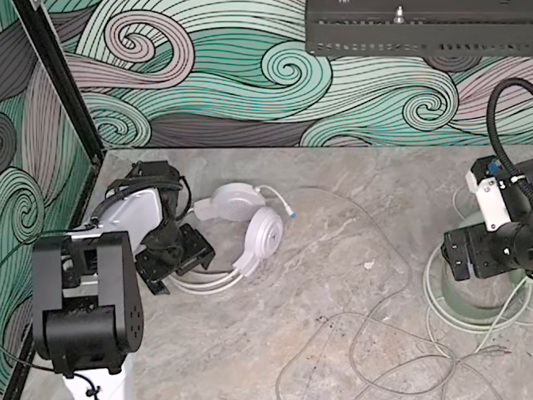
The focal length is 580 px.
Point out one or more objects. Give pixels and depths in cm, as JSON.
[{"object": "white over-ear headphones", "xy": [236, 202], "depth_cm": 106.9}]
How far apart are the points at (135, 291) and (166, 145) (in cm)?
72.7
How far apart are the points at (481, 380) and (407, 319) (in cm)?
15.6
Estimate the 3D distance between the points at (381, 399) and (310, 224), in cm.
36.8
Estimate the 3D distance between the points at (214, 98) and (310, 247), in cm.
38.9
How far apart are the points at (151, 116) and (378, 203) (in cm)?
51.8
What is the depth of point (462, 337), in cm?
96.1
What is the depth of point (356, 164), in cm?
122.7
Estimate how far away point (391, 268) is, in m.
1.056
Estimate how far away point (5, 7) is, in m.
0.975
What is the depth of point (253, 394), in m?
0.898
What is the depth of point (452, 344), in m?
0.954
